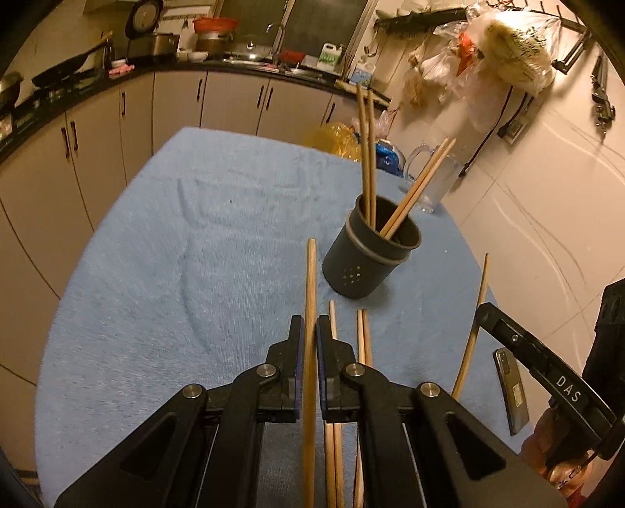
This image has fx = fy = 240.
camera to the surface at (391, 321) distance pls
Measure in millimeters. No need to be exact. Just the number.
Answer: 282
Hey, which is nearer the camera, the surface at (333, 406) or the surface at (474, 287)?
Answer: surface at (333, 406)
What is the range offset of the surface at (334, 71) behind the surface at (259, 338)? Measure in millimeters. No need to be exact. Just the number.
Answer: 1179
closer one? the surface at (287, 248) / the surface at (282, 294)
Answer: surface at (282, 294)
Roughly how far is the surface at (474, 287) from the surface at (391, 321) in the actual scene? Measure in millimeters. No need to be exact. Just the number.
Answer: 254
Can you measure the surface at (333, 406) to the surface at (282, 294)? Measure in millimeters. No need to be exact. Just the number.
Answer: 198
